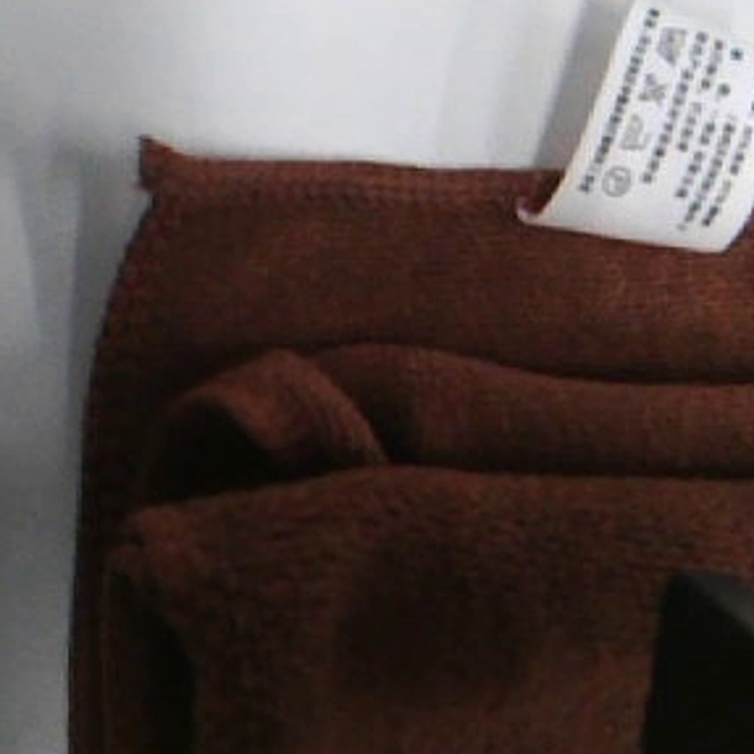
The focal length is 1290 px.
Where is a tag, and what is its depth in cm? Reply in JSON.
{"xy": [665, 122], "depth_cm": 15.7}
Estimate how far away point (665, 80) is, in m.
0.157
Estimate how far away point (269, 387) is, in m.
0.139
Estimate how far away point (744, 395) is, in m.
0.169
